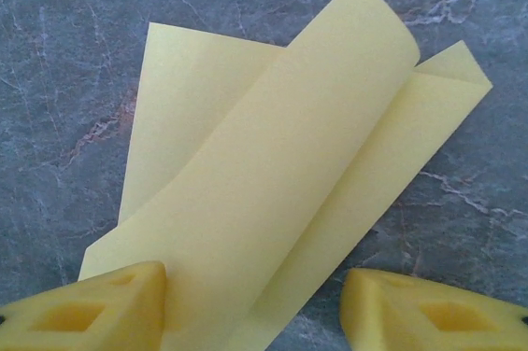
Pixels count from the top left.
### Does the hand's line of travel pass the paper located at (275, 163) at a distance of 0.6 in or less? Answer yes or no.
No.

